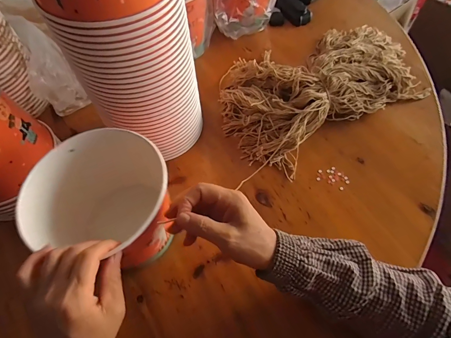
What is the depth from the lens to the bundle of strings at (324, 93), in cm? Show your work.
Edges: (239, 149), (402, 47)
True size across the view ≈ 35.8 cm
Size in pixels = sqrt((402 - 239)^2 + (149 - 47)^2) = 192 px
Focal length ≈ 280 px
Distance from the camera = focal length * true size / size in pixels = 280 * 35.8 / 192 = 52.2 cm
